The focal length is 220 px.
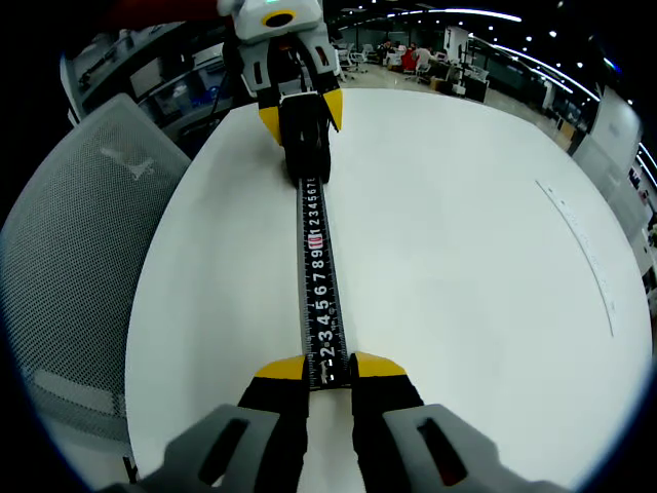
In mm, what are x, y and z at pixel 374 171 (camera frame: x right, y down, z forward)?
(48, -94, 231)

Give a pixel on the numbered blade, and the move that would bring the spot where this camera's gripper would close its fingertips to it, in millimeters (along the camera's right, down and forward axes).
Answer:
(316, 282), offset (-14, -43, 16)

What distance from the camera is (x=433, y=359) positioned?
0.120 m

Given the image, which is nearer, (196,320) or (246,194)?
(196,320)

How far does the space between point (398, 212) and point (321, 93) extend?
146mm

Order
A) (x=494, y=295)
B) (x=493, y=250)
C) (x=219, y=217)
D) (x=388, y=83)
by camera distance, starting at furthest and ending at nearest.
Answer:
(x=388, y=83) > (x=219, y=217) > (x=493, y=250) > (x=494, y=295)

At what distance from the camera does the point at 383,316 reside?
0.140 metres

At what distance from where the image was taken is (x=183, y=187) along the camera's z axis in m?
0.249

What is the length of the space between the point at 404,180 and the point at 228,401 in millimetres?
259

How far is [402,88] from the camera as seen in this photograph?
2.866 metres

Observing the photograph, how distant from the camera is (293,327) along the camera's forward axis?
139mm

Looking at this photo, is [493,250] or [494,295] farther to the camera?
[493,250]

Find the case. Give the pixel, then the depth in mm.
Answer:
(306, 139), 179 mm

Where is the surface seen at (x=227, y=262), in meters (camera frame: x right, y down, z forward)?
(-0.090, 0.007, 0.172)

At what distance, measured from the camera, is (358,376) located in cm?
8.4

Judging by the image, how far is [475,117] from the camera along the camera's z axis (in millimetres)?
384

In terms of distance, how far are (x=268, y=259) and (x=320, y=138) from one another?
4.71 inches

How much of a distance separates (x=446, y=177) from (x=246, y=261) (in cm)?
23.7

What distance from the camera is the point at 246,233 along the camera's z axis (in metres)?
0.188
